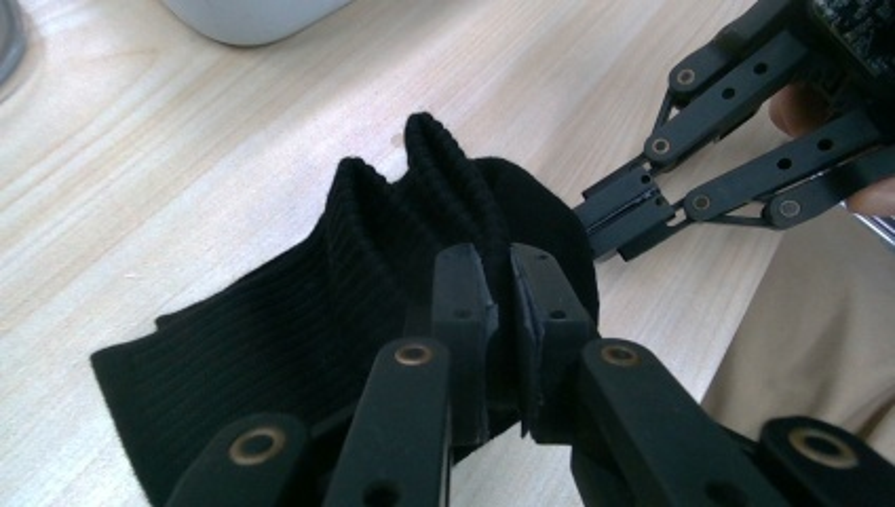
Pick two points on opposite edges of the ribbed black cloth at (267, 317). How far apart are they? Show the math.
Physical size ≈ 13.2 cm
Edge pixels: (102, 388), (552, 196)
Size in pixels = sqrt((552 - 102)^2 + (388 - 196)^2) = 489 px
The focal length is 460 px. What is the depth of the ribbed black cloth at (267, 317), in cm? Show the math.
Distance from the camera = focal length * physical size / size in pixels = 460 * 13.2 / 489 = 12.4 cm
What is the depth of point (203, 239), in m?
0.15
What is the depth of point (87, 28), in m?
0.16
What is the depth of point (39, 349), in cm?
13.0
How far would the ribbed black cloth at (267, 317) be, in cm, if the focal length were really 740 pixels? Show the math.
Distance from the camera = focal length * physical size / size in pixels = 740 * 13.2 / 489 = 20.0 cm
